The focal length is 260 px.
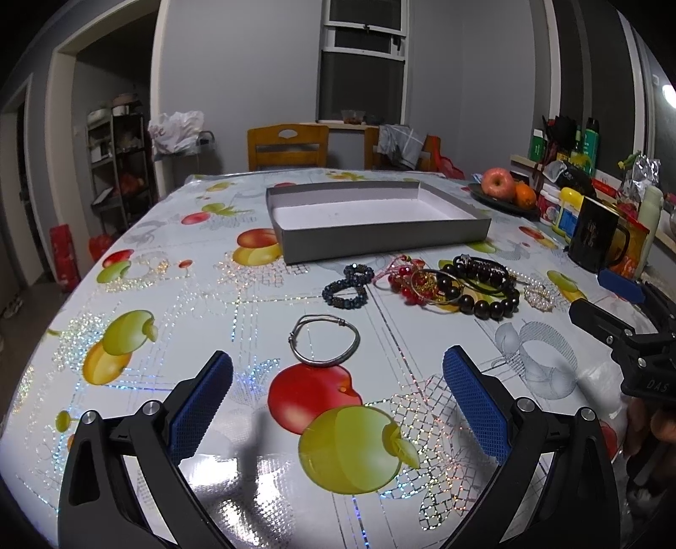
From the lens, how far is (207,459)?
98mm

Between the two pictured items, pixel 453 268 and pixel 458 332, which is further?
pixel 453 268

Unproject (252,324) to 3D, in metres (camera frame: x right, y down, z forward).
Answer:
(-0.065, 0.034, 0.187)

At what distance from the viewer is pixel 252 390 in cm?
13.9

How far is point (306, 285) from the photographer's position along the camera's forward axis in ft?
0.76

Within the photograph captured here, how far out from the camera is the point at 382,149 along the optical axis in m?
1.19

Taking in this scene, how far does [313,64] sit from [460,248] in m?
1.35

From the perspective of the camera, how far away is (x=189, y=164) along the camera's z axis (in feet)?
3.95

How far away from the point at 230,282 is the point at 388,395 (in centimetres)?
17.3

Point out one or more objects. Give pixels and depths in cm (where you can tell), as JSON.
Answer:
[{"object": "silver bangle", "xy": [325, 344]}, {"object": "grey shallow box", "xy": [380, 234], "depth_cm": 26.6}, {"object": "big black bead bracelet", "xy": [486, 295]}, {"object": "dark blue bead bracelet", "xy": [347, 286]}]

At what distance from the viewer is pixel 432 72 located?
1.13m

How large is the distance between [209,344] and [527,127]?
136.5cm

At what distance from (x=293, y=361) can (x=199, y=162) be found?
1478 mm

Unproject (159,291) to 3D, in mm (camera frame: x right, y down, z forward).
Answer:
(-176, 12, 212)

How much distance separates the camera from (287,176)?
62.1 cm

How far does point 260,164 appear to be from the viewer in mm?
1199

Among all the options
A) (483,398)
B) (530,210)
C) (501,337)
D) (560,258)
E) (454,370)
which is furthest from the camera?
(530,210)

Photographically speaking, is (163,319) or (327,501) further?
(163,319)
